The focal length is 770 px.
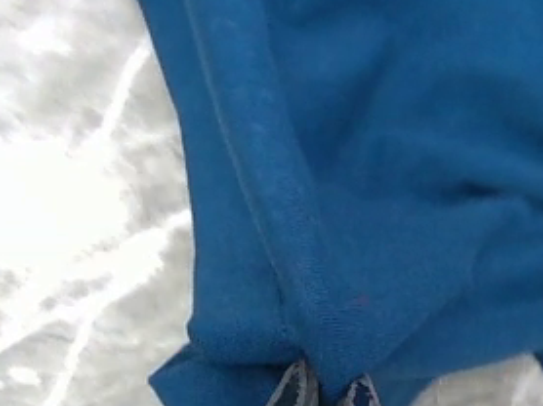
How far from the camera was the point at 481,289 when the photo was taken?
0.268 metres

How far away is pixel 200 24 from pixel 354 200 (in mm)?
79

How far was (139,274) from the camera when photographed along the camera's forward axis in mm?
265

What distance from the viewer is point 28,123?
0.874ft

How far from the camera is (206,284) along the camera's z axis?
254 millimetres

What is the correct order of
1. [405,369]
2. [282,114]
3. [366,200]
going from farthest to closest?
[366,200] > [405,369] > [282,114]

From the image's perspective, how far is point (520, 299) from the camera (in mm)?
273

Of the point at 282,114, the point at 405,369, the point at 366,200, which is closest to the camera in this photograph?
the point at 282,114

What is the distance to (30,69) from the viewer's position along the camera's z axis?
26.9cm

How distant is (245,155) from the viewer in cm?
21.3

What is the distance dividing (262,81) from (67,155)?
0.079 m

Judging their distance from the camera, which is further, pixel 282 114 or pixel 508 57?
pixel 508 57

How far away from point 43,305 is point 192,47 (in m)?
0.099

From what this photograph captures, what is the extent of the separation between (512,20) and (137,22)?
0.139 metres

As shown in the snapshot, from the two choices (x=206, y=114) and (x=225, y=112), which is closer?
(x=225, y=112)

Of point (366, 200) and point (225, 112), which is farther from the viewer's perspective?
point (366, 200)

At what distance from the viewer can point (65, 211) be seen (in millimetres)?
264

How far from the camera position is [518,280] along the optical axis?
27.3cm

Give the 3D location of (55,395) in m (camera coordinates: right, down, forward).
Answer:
(-0.070, 0.063, 0.255)

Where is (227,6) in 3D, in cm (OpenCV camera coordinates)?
(-1.2, -5.8, 24.2)

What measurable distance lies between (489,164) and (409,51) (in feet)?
0.170

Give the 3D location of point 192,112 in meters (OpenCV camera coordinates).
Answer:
(-0.026, -0.030, 0.269)
